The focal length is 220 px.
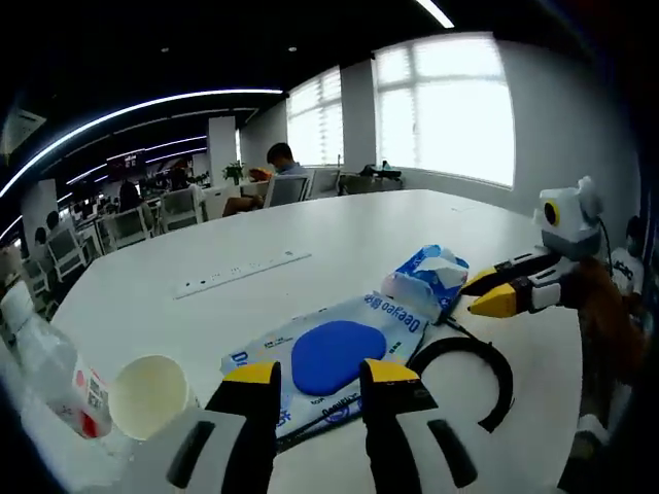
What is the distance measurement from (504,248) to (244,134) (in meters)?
6.97

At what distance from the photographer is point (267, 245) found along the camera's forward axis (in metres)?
0.55

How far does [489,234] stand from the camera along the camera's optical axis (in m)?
0.62

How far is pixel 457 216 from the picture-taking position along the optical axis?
830mm

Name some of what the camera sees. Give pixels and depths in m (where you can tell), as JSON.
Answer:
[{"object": "paper cup", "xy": [149, 391]}, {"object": "blue tissue pack", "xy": [438, 273], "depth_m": 0.275}, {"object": "white table", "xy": [340, 232], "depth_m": 0.631}, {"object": "socket strip", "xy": [242, 273], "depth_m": 0.414}, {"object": "clear water bottle", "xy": [51, 381]}]

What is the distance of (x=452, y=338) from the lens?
223mm

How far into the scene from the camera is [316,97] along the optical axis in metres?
3.30

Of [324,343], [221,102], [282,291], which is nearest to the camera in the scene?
[324,343]

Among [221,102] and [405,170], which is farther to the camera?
[221,102]

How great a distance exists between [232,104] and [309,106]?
216.2 cm

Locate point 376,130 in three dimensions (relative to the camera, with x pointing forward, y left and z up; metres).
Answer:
(2.506, -0.673, 1.780)

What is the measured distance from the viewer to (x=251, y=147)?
5.45 m

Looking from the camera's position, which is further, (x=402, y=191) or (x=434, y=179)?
(x=434, y=179)

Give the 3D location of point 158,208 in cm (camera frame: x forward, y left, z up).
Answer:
(233.5, 238.0, 75.5)

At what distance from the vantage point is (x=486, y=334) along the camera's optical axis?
22.9cm

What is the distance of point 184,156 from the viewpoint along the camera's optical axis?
4496mm

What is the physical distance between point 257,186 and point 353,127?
67.19 inches

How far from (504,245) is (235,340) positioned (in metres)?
0.75
